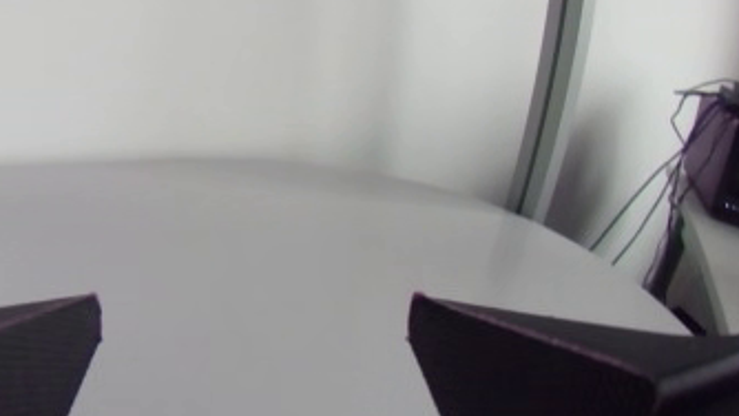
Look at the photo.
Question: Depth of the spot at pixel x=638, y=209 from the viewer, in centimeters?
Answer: ~126 centimeters

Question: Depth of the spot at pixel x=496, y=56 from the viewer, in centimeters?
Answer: ~89 centimeters

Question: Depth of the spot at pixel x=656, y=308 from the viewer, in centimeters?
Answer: ~56 centimeters

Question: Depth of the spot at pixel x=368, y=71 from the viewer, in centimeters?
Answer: ~81 centimeters

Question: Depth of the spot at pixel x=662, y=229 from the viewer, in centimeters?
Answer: ~135 centimeters

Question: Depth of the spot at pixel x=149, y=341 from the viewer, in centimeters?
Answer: ~40 centimeters

